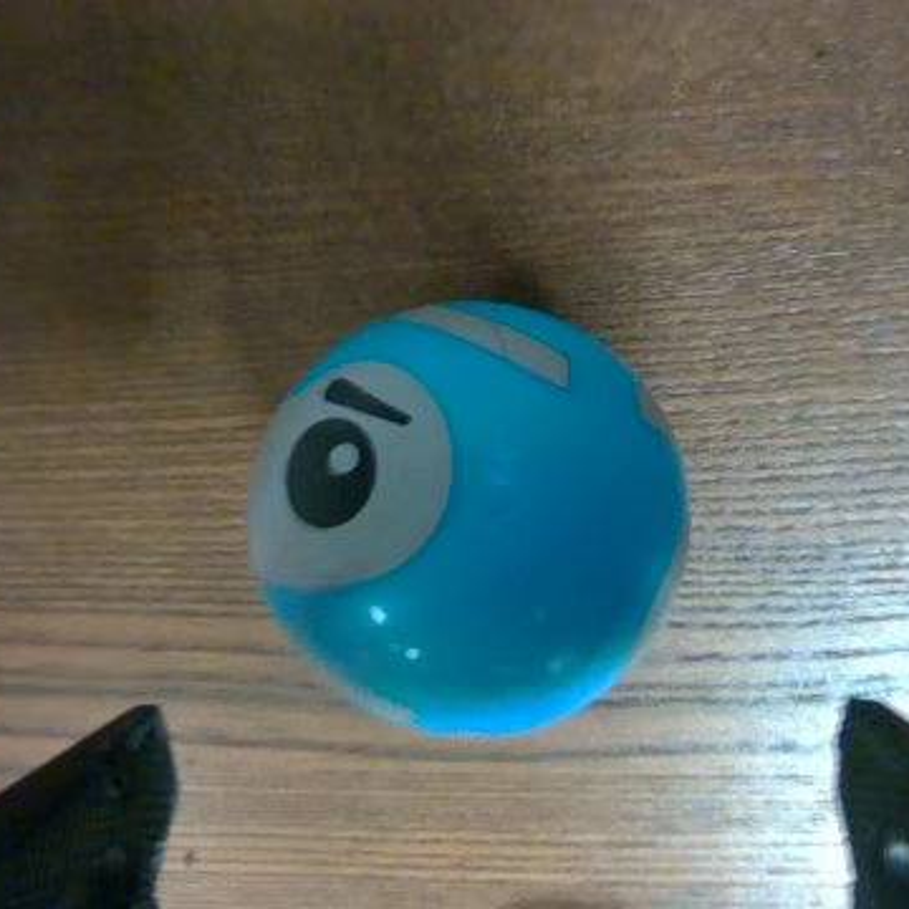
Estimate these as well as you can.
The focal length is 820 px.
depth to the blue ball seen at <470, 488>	90 millimeters
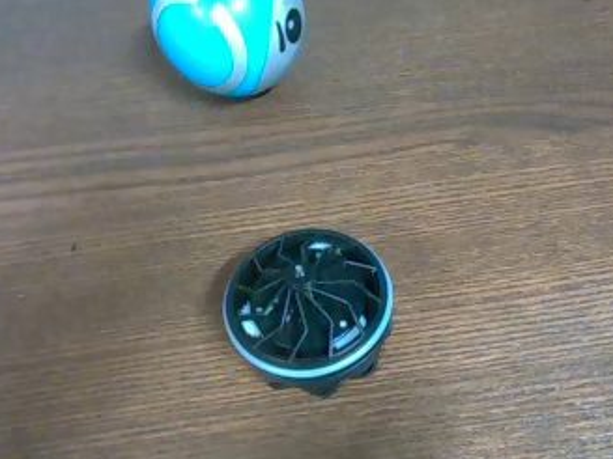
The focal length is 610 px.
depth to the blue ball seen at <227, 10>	219 millimeters
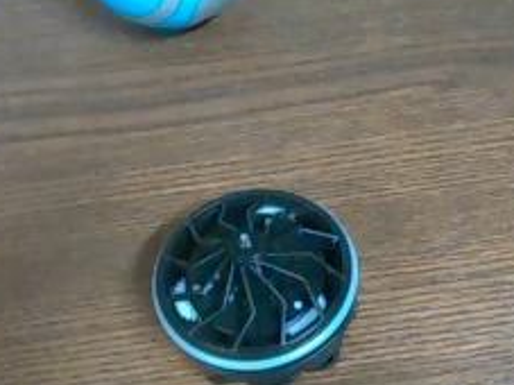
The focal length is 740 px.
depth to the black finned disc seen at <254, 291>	184 millimeters
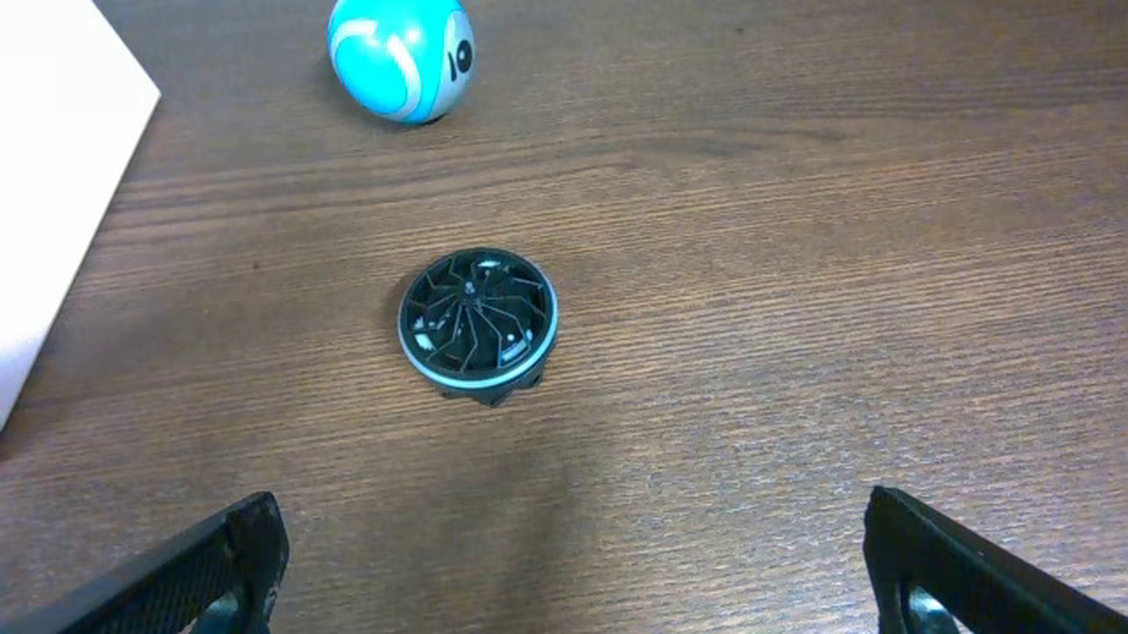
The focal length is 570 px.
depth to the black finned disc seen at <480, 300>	189 millimeters
